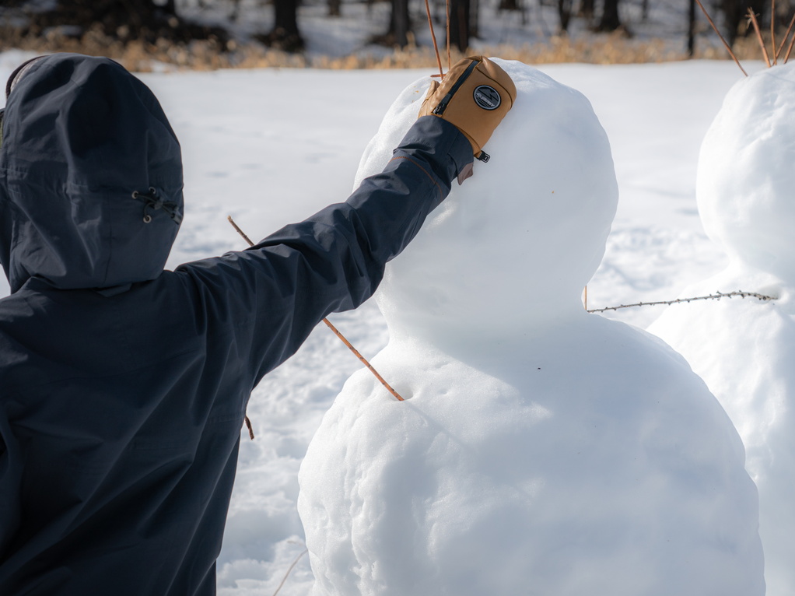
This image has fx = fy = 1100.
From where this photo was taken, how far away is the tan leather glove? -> About 1.79 meters.
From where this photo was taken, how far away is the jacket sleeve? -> About 1.69 meters.
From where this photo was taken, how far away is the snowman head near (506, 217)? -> About 1.82 meters.
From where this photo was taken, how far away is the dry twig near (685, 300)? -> About 2.40 meters.
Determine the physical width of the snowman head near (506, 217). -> About 0.43 meters.
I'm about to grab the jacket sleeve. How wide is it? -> About 0.15 meters.
